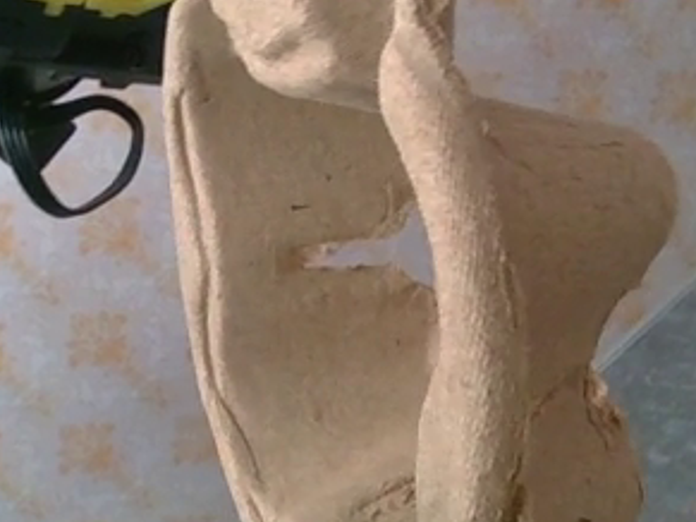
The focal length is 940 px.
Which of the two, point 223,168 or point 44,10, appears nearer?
point 223,168

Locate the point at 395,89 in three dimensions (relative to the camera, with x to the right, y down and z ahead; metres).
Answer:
(0.004, -0.016, 0.091)

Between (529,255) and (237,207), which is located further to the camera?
(237,207)

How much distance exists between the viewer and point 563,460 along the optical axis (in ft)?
0.375

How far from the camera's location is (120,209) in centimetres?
71.3

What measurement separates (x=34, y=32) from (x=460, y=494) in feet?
0.467

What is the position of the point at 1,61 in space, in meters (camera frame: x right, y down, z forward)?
(-0.075, -0.043, 0.198)

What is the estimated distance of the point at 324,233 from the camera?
158 millimetres

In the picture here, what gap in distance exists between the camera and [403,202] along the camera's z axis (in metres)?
0.159

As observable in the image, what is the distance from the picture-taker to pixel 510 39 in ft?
2.531

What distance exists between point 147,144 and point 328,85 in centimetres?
62.0

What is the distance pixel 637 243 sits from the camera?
110 millimetres

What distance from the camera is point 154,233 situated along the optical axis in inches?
28.55

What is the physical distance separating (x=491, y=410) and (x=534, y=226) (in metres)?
0.023

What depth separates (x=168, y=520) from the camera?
0.793 metres

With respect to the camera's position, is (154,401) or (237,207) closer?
(237,207)

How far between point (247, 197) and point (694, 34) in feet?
2.482
